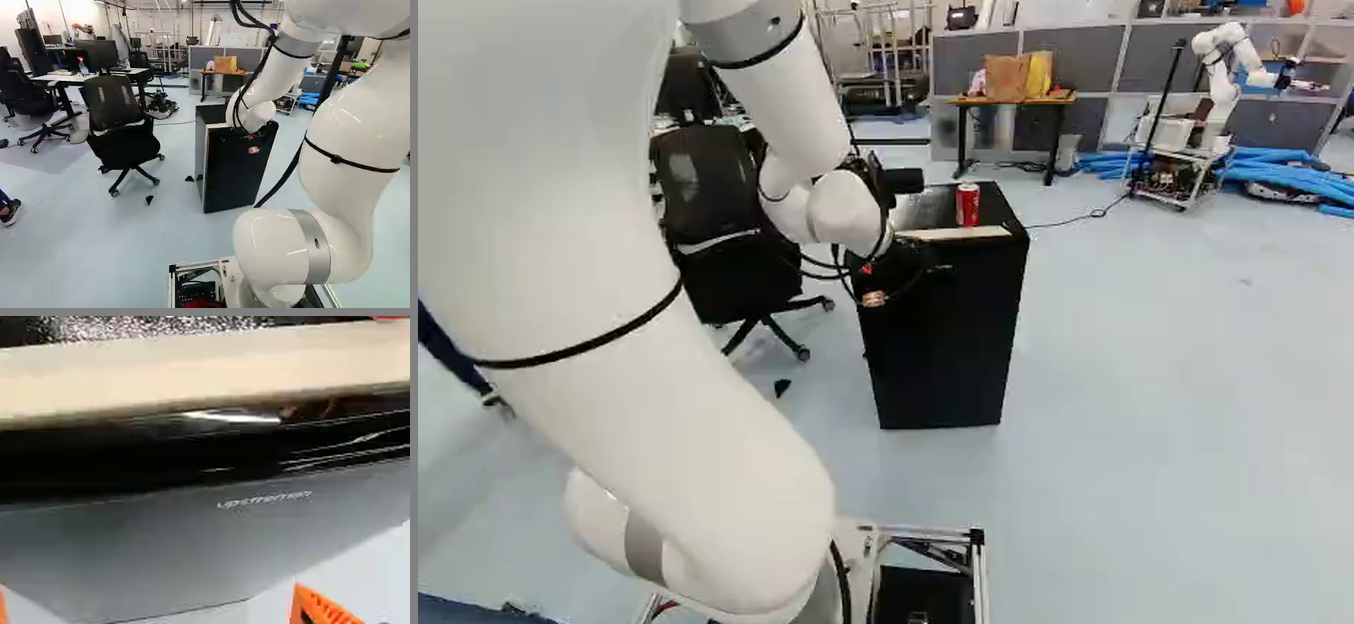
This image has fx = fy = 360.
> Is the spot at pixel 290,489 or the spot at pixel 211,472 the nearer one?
spot at pixel 211,472
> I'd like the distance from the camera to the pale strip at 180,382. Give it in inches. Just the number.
8.6
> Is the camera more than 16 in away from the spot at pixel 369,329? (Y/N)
N
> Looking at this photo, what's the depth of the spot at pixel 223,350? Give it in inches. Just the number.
9.3
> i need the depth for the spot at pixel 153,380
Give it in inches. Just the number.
8.4
